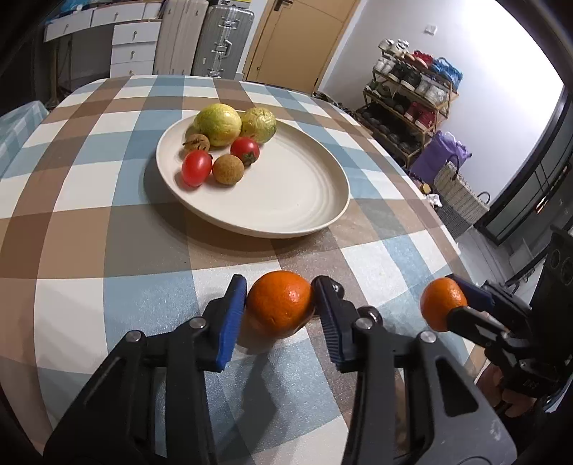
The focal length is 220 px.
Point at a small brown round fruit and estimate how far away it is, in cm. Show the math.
Position in the image: (227, 167)
Edges: (221, 183), (234, 156)
Apparent size = √((234 - 221)² + (183 - 156)²) = 30 px
Real size ≈ 3.1 cm
Depth = focal length · real size / apparent size = 220 · 3.1 / 30 = 22.7 cm
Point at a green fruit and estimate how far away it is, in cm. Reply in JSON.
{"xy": [217, 121], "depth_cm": 23.3}
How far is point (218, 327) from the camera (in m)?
0.075
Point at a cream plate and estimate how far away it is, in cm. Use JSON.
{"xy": [295, 191], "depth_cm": 25.6}
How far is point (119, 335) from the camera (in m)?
0.109
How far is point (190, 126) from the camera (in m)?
0.254
